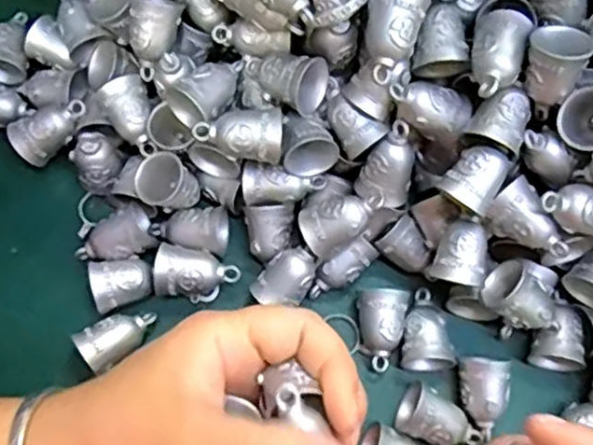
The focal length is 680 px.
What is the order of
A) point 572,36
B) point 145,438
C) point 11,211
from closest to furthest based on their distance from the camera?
point 145,438
point 572,36
point 11,211

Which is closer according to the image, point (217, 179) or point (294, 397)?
point (294, 397)

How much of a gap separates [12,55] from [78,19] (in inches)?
1.84

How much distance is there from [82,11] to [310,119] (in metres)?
0.126

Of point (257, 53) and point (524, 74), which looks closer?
point (524, 74)

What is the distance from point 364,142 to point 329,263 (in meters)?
0.060

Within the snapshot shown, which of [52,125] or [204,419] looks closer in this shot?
[204,419]

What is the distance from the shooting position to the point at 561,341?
306 mm

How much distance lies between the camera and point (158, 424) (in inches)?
8.30

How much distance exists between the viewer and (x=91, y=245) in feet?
1.056

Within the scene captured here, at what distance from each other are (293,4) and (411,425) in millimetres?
186

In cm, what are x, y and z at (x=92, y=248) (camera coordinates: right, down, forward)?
(-9.7, 1.2, 32.2)

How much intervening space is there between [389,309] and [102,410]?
14.1 cm

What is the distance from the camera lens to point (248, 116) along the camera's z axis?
0.292 meters

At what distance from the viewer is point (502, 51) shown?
0.887 feet

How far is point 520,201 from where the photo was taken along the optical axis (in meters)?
0.286

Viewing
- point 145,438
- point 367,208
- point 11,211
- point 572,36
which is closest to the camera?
point 145,438

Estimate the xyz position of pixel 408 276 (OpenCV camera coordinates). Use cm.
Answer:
(5.5, 2.7, 33.3)

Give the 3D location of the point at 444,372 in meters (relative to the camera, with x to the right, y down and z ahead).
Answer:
(0.071, 0.072, 0.324)

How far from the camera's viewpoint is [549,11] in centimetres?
27.5

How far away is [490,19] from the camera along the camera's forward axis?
277 mm

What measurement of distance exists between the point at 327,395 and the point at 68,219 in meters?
0.172

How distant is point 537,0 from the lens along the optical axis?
0.277m
